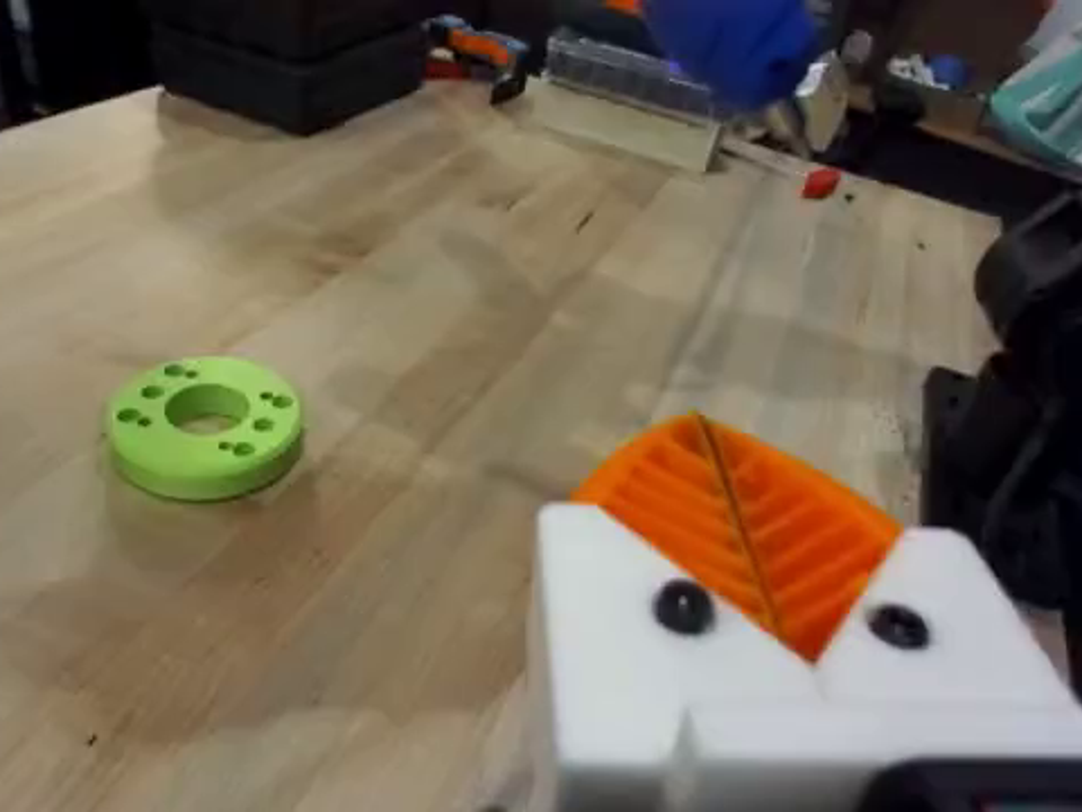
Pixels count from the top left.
how wide would u say the lime green disc is
Tell me briefly. Answer: Probably around 0.086 m.
